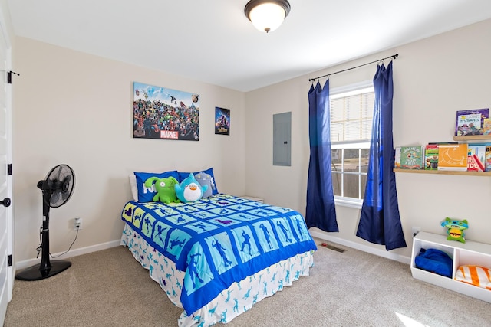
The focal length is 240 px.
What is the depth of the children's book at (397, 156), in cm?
272.4
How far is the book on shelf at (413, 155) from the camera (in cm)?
261.3
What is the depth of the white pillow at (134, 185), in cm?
322.1
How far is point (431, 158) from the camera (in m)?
2.498
